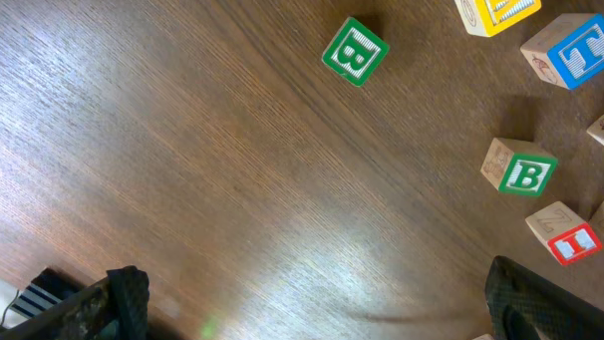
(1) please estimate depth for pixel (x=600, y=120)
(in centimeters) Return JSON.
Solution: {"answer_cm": 22.1}
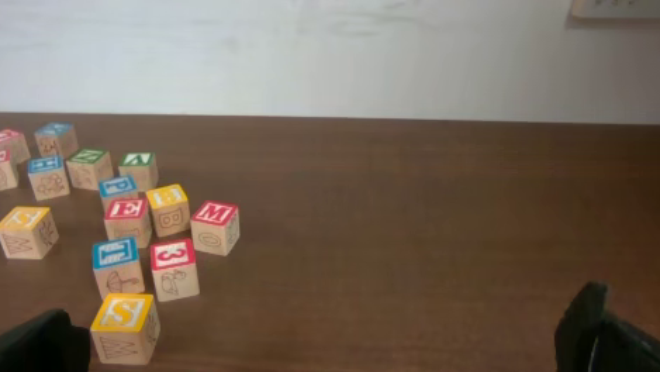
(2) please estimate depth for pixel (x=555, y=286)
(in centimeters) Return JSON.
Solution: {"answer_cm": 36.9}
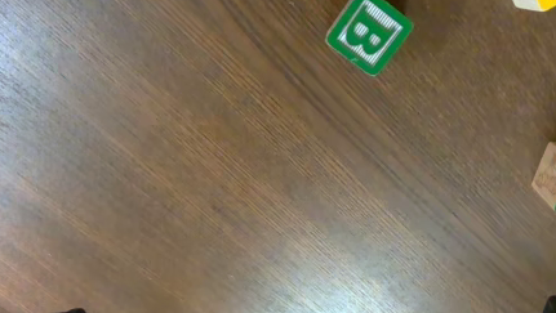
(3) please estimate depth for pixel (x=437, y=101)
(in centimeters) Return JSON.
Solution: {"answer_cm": 23.0}
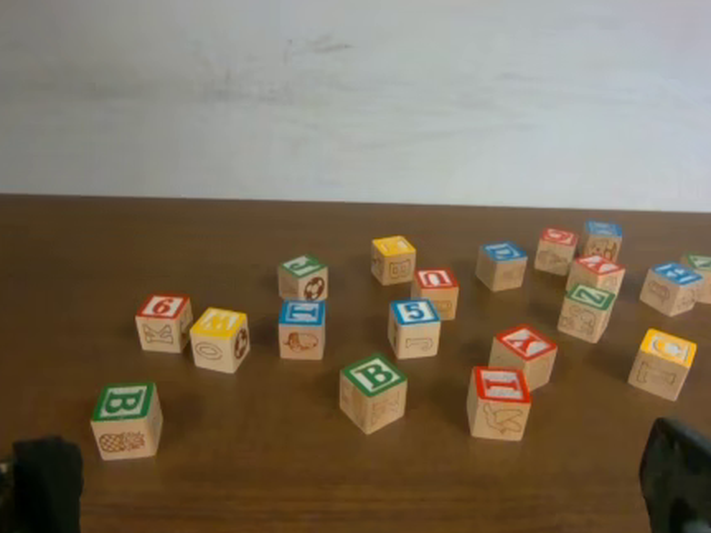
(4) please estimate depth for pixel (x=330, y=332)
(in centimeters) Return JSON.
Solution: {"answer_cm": 40.8}
